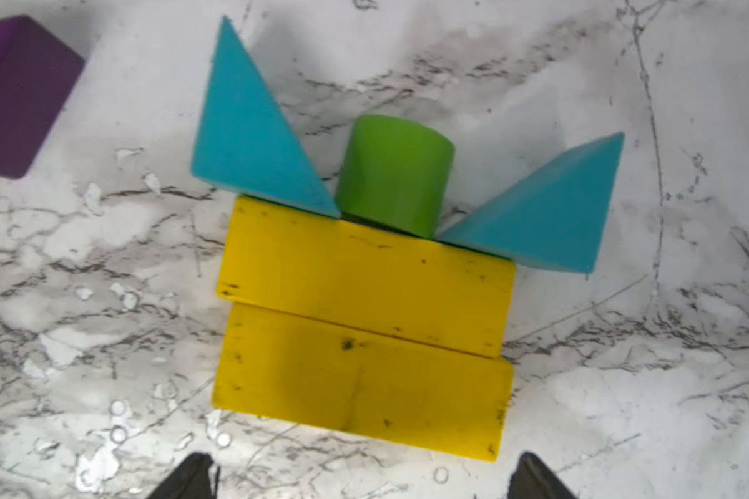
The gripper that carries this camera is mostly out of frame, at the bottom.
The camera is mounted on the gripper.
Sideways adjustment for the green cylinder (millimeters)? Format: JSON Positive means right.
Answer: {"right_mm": 8}
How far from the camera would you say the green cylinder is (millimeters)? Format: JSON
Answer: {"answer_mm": 128}
